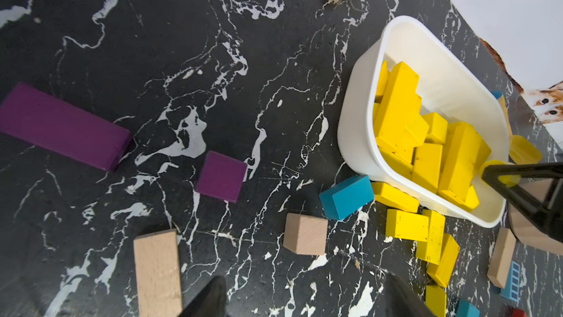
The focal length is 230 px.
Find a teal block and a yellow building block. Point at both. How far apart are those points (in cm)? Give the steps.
Teal block: pixel (351, 194), depth ≈ 22.4 cm
Yellow building block: pixel (407, 225), depth ≈ 27.2 cm
Offset across the image ≈ 8.7 cm
Depth offset = 27.2 − 22.4 = 4.8 cm
Distance = √(offset across the image² + depth offset²) = √(8.7² + 4.8²) = 9.9 cm
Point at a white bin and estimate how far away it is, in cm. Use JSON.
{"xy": [455, 95], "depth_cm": 30.8}
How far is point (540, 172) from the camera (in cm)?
20.9
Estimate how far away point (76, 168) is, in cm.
15.1
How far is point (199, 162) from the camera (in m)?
0.19
